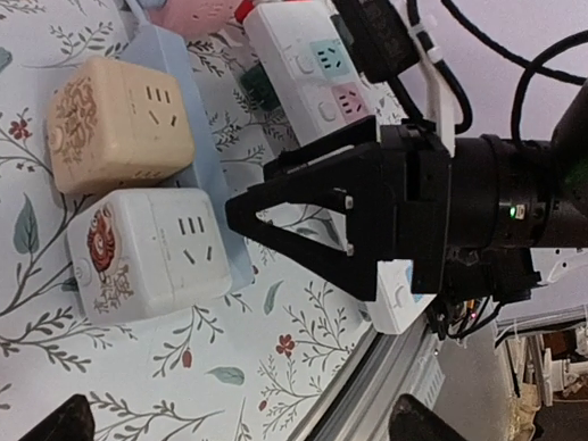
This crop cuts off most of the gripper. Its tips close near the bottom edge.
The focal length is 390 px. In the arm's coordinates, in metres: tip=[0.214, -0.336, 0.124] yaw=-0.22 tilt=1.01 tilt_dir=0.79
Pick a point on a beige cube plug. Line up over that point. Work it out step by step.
Beige cube plug: pixel (119, 131)
Where the gripper would land: (88, 386)
Offset right in the image ≈ -0.021 m (measured parallel to the ground, though from here the point appears right of the landing spot)
Offset up in the image ≈ 0.111 m
Image right, in the arm's axes = (cos(yaw), sin(yaw)) = (cos(-0.22), sin(-0.22)) = (0.976, -0.218)
Image up, in the arm's axes = (-sin(yaw), cos(yaw)) = (0.218, 0.976)
Move = offset right · image right + offset up · image up = -0.021 · (0.976, -0.218) + 0.111 · (0.218, 0.976) = (0.004, 0.113) m
Goal = tip + move = (0.214, -0.336) + (0.004, 0.113) = (0.218, -0.223) m
Length of the move = √(0.004² + 0.113²) = 0.113 m
Lined up already (within 0.02 m)? 0.113 ≥ 0.02, so no
